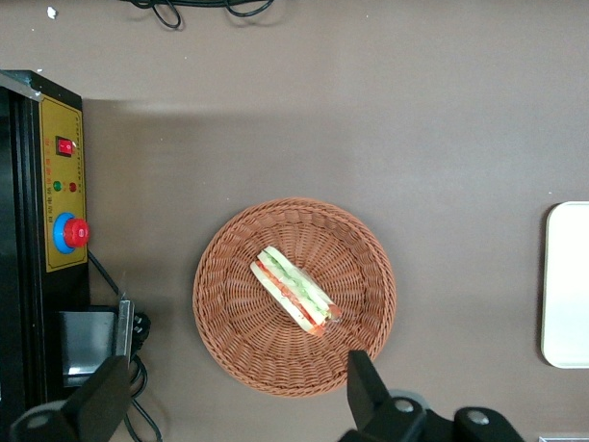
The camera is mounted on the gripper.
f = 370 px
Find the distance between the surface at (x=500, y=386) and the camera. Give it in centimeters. 59.4 cm
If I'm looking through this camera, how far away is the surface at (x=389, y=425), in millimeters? 96 mm
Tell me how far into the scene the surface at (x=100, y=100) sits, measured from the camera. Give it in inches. 23.0 in
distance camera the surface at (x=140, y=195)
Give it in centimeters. 58.7 cm
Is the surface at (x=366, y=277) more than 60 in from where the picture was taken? no
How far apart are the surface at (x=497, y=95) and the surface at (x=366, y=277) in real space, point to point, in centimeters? 34.8 cm
